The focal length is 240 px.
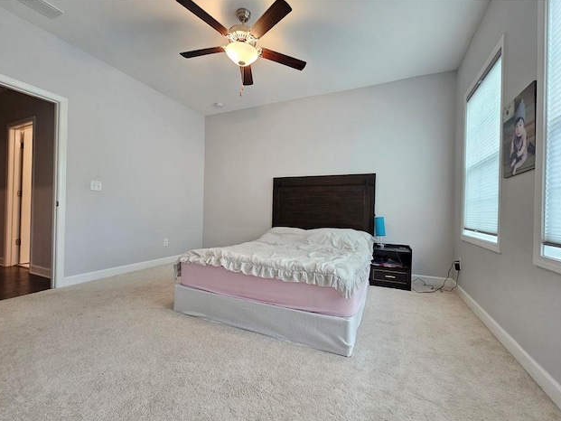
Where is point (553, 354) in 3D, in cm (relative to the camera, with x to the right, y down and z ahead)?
(136, 72, 123)

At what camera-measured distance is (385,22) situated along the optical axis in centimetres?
229

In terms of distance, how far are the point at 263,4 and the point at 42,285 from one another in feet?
12.4

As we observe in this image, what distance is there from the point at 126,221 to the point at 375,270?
3433 mm

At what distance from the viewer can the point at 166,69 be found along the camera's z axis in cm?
313

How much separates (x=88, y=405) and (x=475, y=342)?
7.74 feet

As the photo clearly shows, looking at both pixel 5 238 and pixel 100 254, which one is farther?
pixel 5 238

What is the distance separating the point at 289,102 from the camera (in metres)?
4.02

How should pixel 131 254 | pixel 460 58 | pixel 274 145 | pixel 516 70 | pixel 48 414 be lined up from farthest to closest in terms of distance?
1. pixel 274 145
2. pixel 131 254
3. pixel 460 58
4. pixel 516 70
5. pixel 48 414

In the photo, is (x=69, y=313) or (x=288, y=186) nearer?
(x=69, y=313)

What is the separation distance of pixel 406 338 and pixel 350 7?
9.00 ft

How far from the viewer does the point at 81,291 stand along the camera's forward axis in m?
2.60

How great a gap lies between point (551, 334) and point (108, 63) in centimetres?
475

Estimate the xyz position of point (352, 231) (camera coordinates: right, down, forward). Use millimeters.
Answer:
(949, 281, 3210)

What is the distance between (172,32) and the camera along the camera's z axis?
8.13 feet

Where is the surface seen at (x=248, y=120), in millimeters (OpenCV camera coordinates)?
(-569, -1604, 4345)

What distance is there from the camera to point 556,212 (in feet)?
4.27

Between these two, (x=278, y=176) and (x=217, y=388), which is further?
(x=278, y=176)

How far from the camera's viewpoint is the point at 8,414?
105 cm

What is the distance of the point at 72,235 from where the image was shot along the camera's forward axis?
282cm

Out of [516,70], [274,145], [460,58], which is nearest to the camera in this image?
[516,70]

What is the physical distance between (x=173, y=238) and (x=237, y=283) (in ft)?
8.90

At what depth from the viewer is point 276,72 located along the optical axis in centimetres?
317
